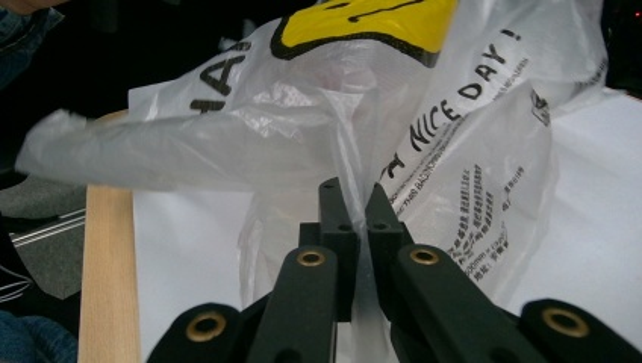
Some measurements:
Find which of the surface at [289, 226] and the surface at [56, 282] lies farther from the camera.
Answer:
The surface at [56, 282]
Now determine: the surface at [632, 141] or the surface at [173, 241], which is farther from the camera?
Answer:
The surface at [632, 141]
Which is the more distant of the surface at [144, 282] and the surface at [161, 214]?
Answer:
The surface at [161, 214]
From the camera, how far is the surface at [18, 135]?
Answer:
About 374 mm
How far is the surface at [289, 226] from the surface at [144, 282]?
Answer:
About 120 mm
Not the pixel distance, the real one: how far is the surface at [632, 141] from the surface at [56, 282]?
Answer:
About 1369 mm
